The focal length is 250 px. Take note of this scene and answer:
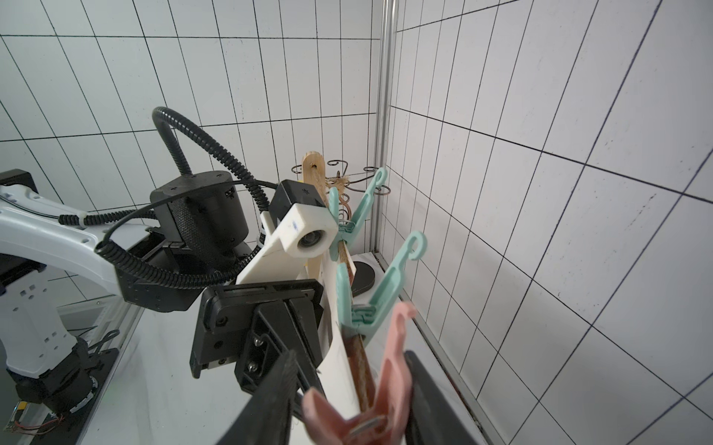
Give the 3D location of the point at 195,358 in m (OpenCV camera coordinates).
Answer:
(-0.110, 0.093, 0.182)

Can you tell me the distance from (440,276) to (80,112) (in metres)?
0.852

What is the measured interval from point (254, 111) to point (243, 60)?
0.102 metres

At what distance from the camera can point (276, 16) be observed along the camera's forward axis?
1.836 feet

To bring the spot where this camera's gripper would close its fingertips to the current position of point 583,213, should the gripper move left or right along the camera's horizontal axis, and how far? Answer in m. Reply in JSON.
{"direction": "right", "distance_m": 0.272}

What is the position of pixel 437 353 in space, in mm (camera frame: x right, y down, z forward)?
(218, 293, 596)

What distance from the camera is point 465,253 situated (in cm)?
49.0

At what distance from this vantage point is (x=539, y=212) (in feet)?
1.106

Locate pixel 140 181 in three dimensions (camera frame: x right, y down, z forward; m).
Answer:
(-0.511, -0.095, 0.619)

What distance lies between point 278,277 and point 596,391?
0.393 meters

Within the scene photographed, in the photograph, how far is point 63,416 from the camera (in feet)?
1.539

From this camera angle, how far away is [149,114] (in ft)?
1.853

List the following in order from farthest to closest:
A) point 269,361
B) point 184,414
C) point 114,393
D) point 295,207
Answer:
point 114,393 → point 184,414 → point 269,361 → point 295,207

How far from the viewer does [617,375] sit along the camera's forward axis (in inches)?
10.78

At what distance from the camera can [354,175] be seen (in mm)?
800

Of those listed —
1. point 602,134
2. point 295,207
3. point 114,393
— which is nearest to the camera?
point 295,207

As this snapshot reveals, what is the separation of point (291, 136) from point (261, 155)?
0.095 m

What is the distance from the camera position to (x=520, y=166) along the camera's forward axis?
13.96 inches

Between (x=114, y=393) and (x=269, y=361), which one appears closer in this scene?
(x=269, y=361)

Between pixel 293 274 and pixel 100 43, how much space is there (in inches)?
25.20

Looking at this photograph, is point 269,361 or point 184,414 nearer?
point 269,361

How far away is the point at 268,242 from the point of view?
18.1 cm

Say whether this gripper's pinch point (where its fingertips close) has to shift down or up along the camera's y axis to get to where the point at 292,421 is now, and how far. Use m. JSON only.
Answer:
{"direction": "down", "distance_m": 0.086}

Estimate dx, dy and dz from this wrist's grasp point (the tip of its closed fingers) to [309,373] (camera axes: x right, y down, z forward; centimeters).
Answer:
(-2.5, 4.2, 6.8)

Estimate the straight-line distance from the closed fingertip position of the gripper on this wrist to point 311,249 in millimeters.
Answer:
92

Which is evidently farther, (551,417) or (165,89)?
(165,89)

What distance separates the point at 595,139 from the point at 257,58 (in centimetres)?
63.5
